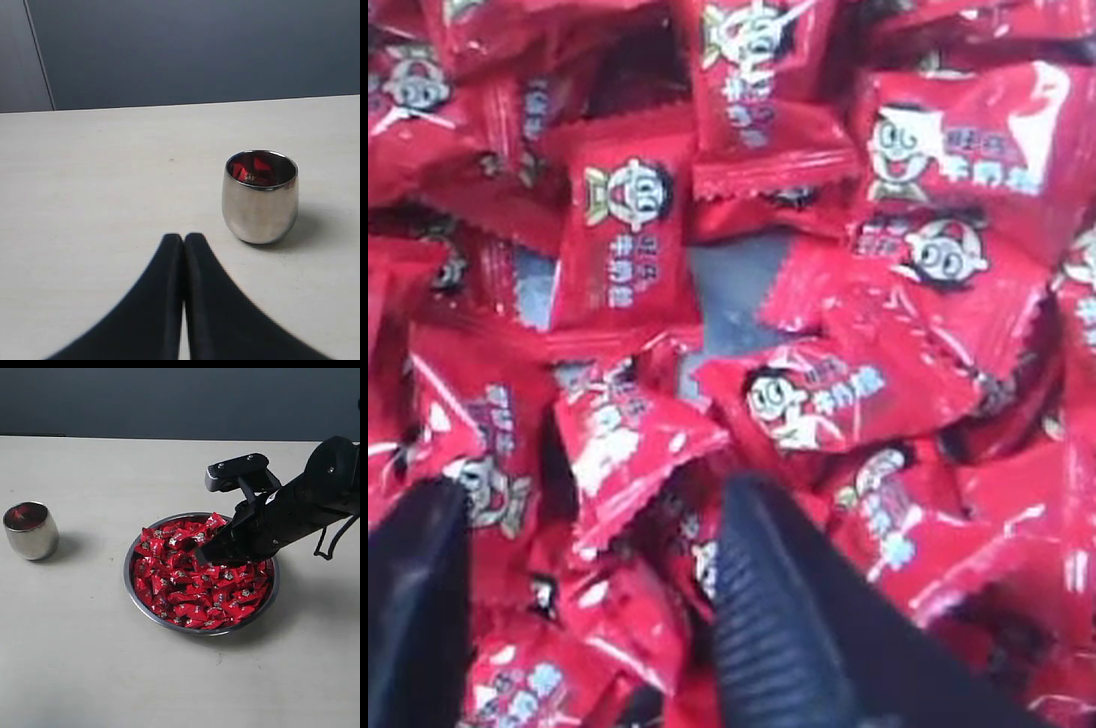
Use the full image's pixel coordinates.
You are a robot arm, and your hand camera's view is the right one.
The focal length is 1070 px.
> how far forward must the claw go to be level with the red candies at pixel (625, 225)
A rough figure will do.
0.08 metres
